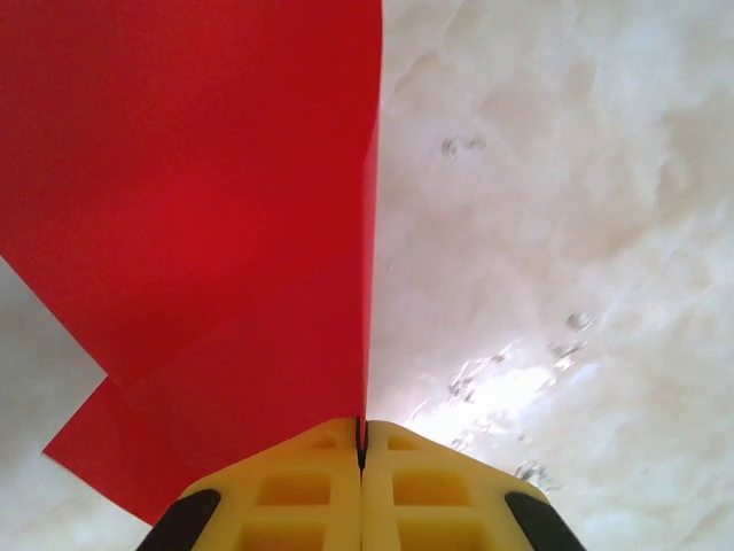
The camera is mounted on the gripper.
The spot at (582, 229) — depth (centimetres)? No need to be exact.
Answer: Maybe 15 cm.
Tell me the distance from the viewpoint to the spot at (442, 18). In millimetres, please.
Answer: The camera is 143 mm from the spot at (442, 18).
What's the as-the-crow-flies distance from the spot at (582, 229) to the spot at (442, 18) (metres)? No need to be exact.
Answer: Roughly 0.08 m.
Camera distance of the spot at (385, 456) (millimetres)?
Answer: It's roughly 74 mm from the lens.
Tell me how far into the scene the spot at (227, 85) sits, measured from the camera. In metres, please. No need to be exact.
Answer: Looks like 0.13 m.
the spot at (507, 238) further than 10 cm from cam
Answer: Yes.
